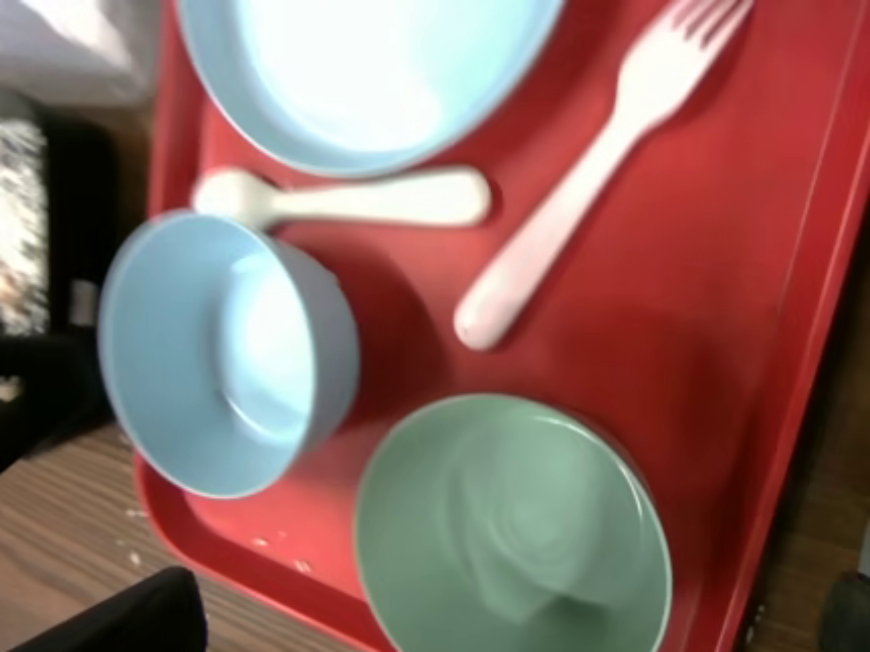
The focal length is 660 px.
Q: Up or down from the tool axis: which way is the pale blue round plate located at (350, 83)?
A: up
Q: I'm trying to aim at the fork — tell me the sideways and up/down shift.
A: 2.1 inches to the right; 2.9 inches up
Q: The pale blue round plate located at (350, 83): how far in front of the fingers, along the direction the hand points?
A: 8.9 inches
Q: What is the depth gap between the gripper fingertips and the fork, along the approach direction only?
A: 6.6 inches
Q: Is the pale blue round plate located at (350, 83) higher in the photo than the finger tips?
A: yes
